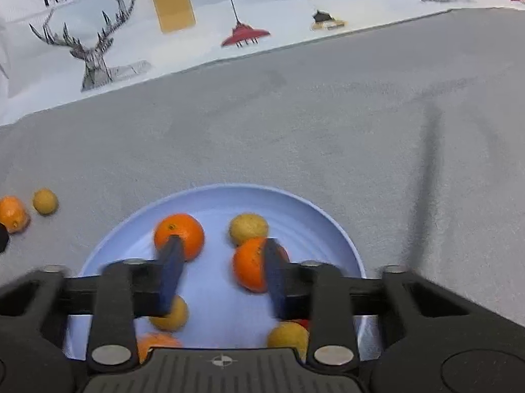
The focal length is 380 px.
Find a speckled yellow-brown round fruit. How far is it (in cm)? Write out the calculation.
Pixel: (248, 225)
Edge pixels: (229, 233), (266, 221)
Apparent span = √((266 − 229)² + (233 − 221)²) = 39 px
Actual span ≈ 2.9 cm
Depth = focal length × actual span / apparent span = 380 × 2.9 / 39 = 28.3 cm
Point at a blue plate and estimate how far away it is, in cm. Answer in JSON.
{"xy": [228, 316], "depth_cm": 23.8}
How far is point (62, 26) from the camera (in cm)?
59.4
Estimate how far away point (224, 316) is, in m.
0.239
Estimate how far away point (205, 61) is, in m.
0.556
